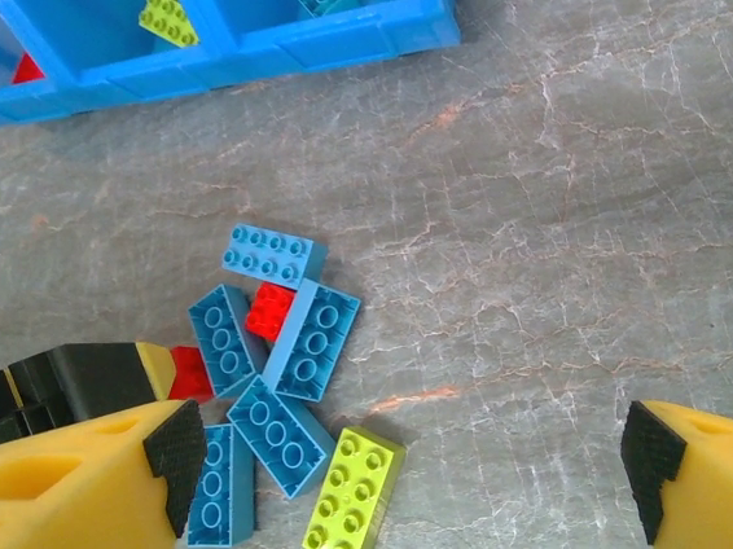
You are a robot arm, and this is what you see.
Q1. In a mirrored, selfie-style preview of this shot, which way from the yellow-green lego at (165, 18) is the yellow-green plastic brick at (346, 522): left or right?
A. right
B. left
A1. B

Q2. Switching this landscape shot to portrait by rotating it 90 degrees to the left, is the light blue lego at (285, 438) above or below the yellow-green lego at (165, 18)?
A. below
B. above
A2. B

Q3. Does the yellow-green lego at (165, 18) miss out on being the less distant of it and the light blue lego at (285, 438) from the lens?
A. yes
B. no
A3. A

